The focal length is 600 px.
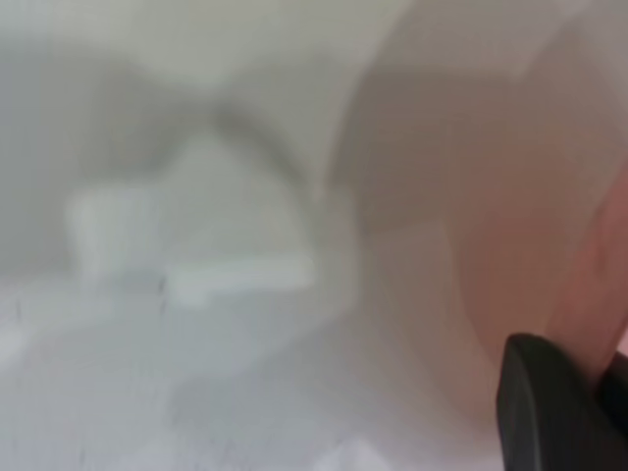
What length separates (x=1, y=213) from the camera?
0.495 feet
